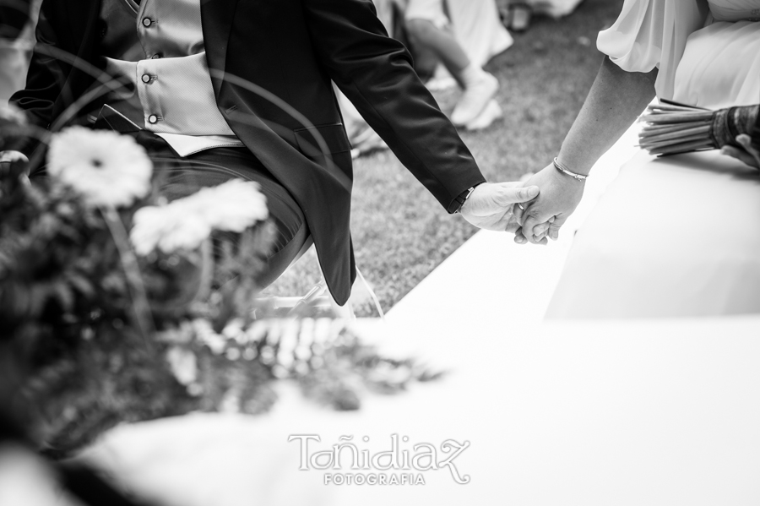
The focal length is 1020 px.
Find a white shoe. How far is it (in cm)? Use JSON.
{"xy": [475, 100], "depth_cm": 303.5}
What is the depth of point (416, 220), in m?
2.311
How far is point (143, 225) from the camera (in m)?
0.827
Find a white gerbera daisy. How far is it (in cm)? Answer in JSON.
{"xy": [198, 216], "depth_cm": 82.6}
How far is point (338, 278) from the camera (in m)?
1.374
